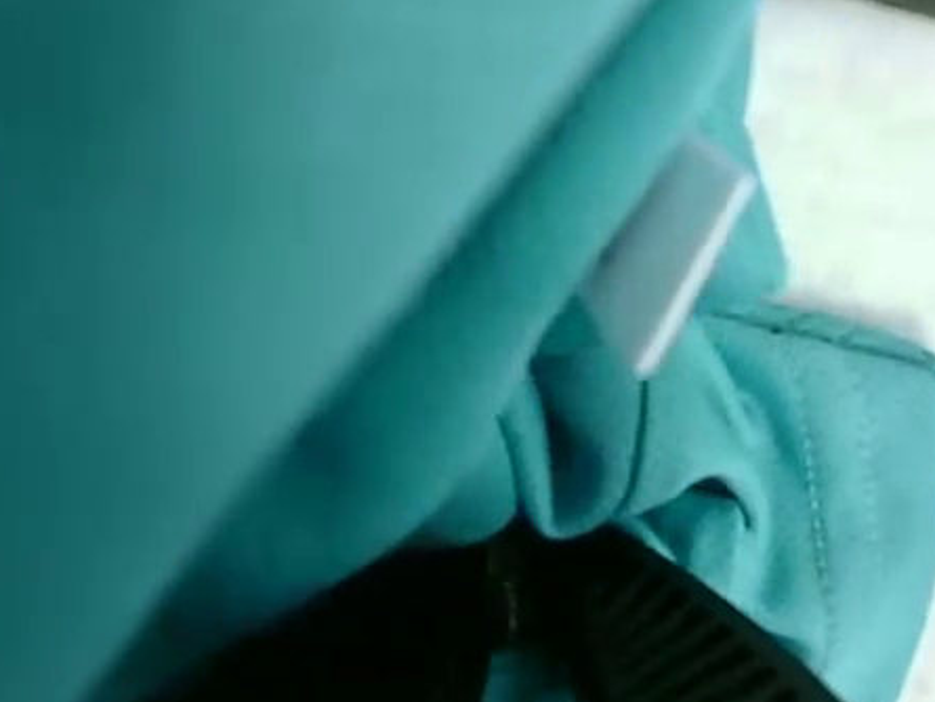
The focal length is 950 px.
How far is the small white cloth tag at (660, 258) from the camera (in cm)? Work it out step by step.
Real span ≈ 1.1 cm
Edge pixels: (608, 343), (726, 154)
Span in the image = √((726 − 608)² + (343 − 154)²) = 223 px
Distance = focal length × real span / span in the image = 950 × 1.1 / 223 = 4.7 cm
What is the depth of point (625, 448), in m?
0.082
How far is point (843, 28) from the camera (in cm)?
7.7
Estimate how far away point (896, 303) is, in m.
0.090
